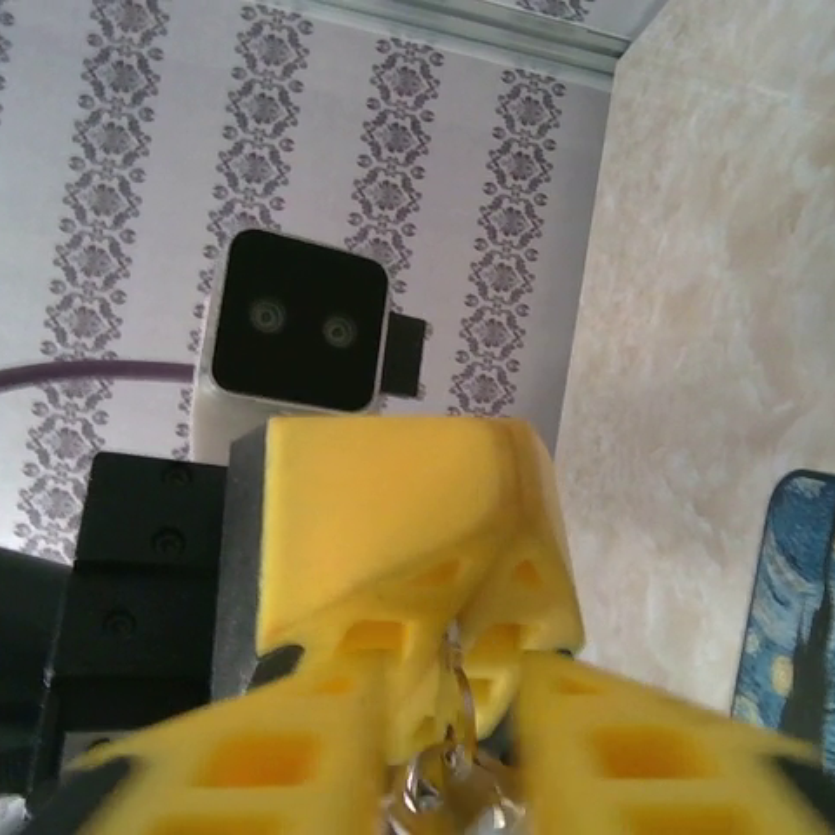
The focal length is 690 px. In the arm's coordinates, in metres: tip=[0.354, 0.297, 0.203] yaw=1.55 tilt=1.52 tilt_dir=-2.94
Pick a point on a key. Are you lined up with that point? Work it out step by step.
Key: pixel (451, 794)
Going straight down, the gripper lands at: (455, 683)
Gap right in the picture ≈ -0.011 m
Gap up in the picture ≈ -0.010 m
Picture right, in the arm's axes = (cos(yaw), sin(yaw)) = (cos(1.55), sin(1.55)) = (0.021, 1.000)
Picture up, in the arm's axes = (-sin(yaw), cos(yaw)) = (-1.000, 0.021)
Move = gap right · picture right + gap up · picture up = -0.011 · (0.021, 1.000) + (-0.010) · (-1.000, 0.021) = (0.010, -0.011) m
Target = tip + move = (0.354, 0.297) + (0.010, -0.011) = (0.364, 0.286) m
Distance to move = √(0.010² + (-0.011)²) = 0.015 m
Lined up (within 0.02 m)? 0.015 < 0.02, so yes
